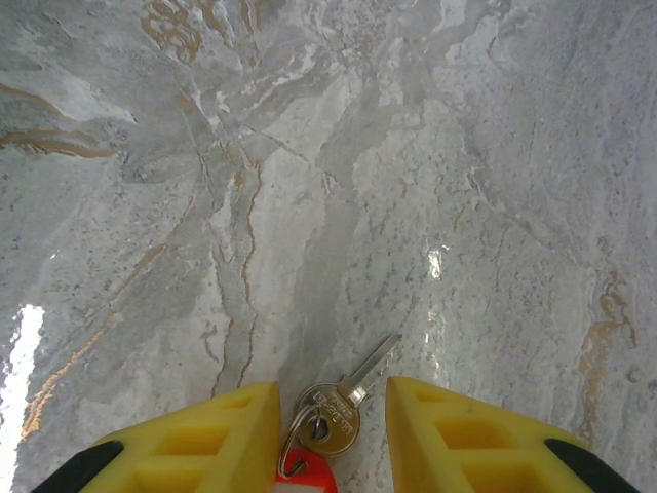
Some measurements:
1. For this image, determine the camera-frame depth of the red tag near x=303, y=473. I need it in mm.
approx. 98mm
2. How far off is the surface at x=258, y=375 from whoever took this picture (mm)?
approx. 104mm
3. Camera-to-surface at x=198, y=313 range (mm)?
approx. 104mm
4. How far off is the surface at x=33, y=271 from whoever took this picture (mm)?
approx. 95mm
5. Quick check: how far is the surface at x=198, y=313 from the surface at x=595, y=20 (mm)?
approx. 226mm
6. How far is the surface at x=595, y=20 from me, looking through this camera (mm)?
approx. 194mm
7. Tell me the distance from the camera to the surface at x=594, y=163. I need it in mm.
approx. 164mm
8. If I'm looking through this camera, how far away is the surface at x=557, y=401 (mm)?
approx. 127mm
